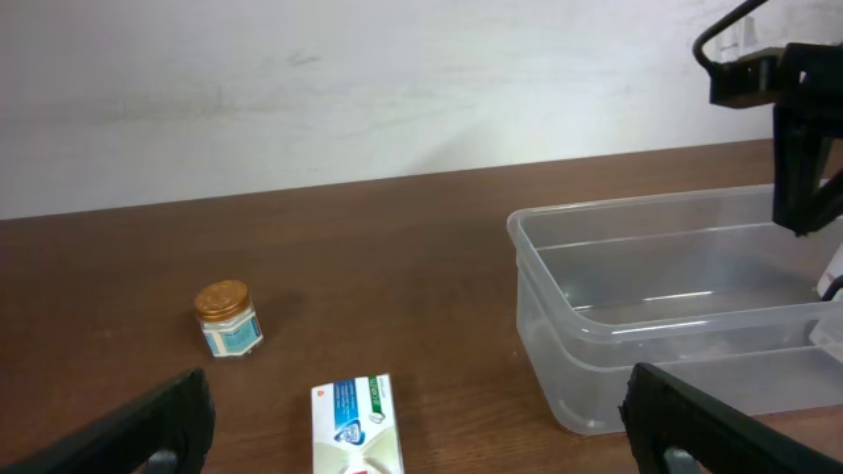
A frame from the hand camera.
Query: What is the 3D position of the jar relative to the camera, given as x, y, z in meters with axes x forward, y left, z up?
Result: (0.317, 0.147, -0.058)
